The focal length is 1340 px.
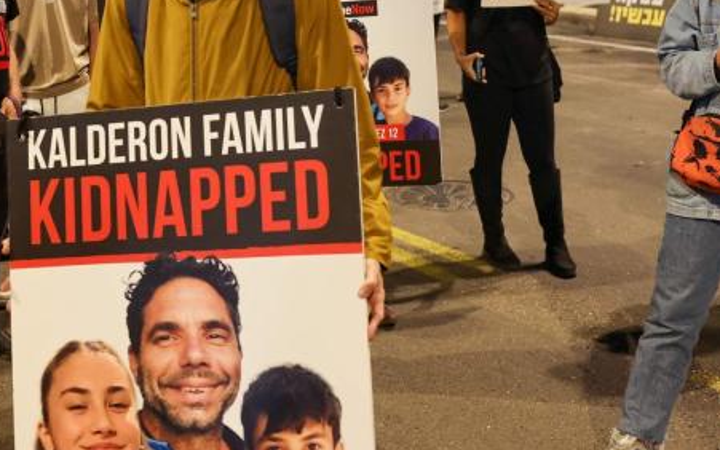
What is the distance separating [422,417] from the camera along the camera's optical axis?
5.46m

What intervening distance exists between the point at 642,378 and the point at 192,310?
92.2 inches

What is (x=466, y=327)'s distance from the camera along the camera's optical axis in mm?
6563

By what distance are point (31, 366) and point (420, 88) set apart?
4.50 metres

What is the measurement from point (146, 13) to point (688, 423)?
2990mm

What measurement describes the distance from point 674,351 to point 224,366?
2300 millimetres

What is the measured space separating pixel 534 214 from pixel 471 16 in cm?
187

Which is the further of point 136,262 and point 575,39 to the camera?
point 575,39

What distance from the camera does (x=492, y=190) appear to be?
24.8 feet

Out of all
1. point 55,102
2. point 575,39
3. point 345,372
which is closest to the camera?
point 345,372

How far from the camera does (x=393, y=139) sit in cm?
728

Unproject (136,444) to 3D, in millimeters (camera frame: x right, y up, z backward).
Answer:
(-475, -468, -2839)

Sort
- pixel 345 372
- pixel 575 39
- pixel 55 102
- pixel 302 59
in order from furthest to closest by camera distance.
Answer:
pixel 575 39
pixel 55 102
pixel 302 59
pixel 345 372

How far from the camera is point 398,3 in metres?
7.13

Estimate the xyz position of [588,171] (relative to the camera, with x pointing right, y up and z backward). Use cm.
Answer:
(162, 39, -979)

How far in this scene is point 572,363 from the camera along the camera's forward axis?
6.08 metres

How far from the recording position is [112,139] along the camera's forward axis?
2908mm

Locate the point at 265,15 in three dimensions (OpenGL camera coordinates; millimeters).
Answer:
(-233, 521, -3302)

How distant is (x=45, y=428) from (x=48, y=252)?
39 cm

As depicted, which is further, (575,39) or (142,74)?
(575,39)

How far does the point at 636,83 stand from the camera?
13.6m

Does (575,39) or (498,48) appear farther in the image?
(575,39)

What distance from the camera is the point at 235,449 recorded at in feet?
9.19
